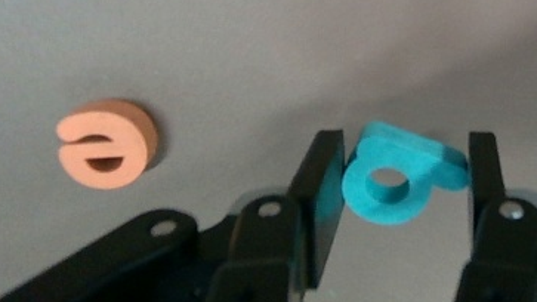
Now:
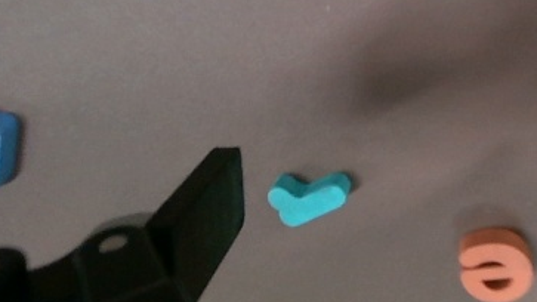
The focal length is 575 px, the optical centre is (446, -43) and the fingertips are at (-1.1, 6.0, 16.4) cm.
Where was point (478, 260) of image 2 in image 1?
[81, 133]
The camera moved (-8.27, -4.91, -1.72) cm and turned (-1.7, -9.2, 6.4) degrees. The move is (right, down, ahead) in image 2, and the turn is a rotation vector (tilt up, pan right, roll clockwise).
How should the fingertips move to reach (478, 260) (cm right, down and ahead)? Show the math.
Match in image 1: (81, 133)
Lens distortion: small
Without the rotation = (81, 133) rotated by (1.7, 9.2, -6.4) degrees = (220, 133)
Parallax in x = 220 - 478 = -258 px
Pixels from centre = 220 - 446 = -226 px
Depth = (focal length · move right - pixels from centre · move ahead) / parallax = (575 · (-8.27) - (-226) · (-1.72)) / (-258) = (-4755.25 - 388.72) / (-258) = -5143.97 / (-258) = 19.9 cm
Right of the camera = (x - centre x) · depth / focal length = (478 - 446) · 19.9 / 575 = 1.1 cm
Down from the camera = (y - centre y) · depth / focal length = (260 - (-43)) · 19.9 / 575 = 10.5 cm
From the fingertips = (right, down, depth) - fingertips = (1.1, 10.5, 19.9) - (-1.1, 6.0, 16.4) = (2.2, 4.5, 3.5) cm
Between the fingers? no
